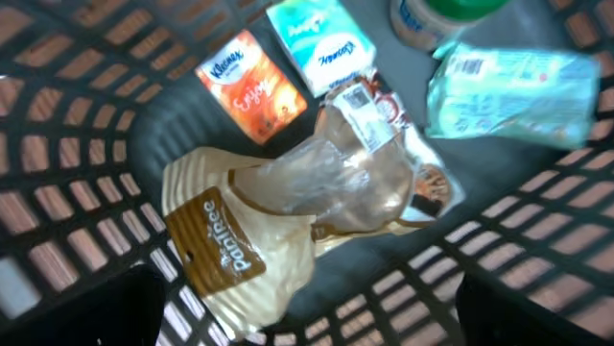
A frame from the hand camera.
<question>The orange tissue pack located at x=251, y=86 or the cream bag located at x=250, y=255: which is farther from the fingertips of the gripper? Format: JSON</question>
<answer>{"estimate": "orange tissue pack"}</answer>
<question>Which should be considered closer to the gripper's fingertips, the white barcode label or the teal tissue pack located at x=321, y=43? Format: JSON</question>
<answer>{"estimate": "white barcode label"}</answer>
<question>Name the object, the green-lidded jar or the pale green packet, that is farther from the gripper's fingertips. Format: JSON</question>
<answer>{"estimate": "pale green packet"}</answer>
